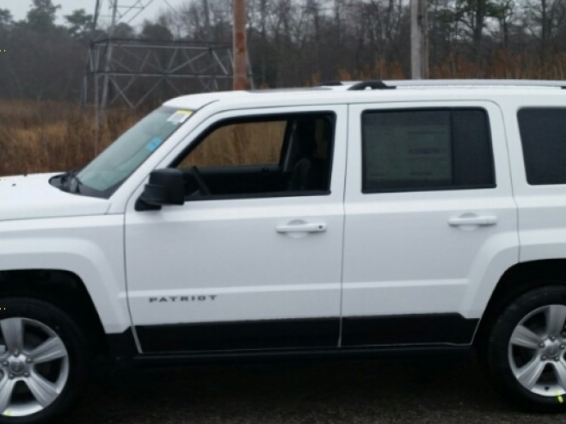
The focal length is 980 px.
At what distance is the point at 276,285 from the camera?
5.38 metres

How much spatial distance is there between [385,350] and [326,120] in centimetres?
136

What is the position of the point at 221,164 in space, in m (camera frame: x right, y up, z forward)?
(-0.43, 0.33, 6.82)

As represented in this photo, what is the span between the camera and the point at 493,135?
222 inches

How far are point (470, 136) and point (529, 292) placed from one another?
974mm

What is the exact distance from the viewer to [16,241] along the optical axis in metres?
5.17

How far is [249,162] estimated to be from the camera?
23.0 ft

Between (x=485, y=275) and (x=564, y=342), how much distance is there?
67cm

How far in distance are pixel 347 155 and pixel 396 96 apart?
1.51 feet

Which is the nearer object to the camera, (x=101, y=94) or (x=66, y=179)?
(x=66, y=179)

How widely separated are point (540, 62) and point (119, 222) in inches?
546

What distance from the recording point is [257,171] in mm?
6665

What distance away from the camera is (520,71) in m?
17.3

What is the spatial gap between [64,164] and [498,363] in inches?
488

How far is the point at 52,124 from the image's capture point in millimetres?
21912

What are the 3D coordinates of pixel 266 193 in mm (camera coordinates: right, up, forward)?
(-94, 101, 5475)

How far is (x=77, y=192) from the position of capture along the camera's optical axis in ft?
18.4

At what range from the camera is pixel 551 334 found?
18.9 feet

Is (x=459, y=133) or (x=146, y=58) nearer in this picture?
(x=459, y=133)

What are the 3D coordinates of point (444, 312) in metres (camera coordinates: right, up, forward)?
(0.91, -0.57, 5.57)
